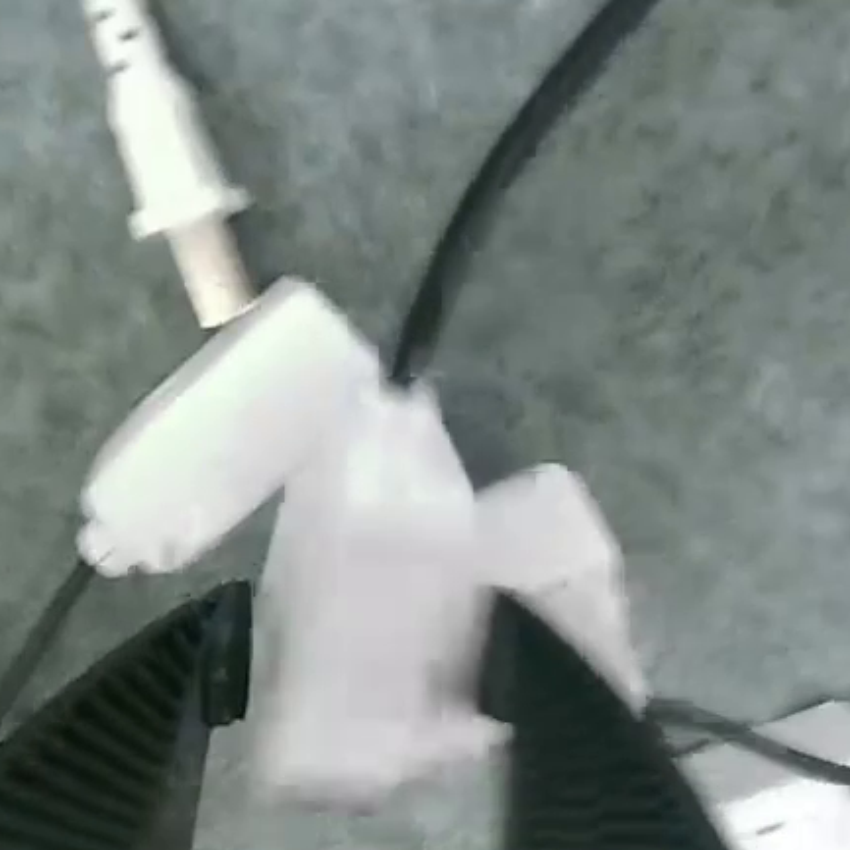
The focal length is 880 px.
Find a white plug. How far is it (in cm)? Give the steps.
Position in the image: (212, 442)
Edge pixels: (164, 383), (268, 496)
Apparent size = √((268 − 164)² + (496 − 383)²) = 154 px
Real size ≈ 2.4 cm
Depth = focal length × real size / apparent size = 880 × 2.4 / 154 = 13.7 cm
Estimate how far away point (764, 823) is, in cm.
20.7
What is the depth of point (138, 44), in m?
0.128
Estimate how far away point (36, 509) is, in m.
0.162
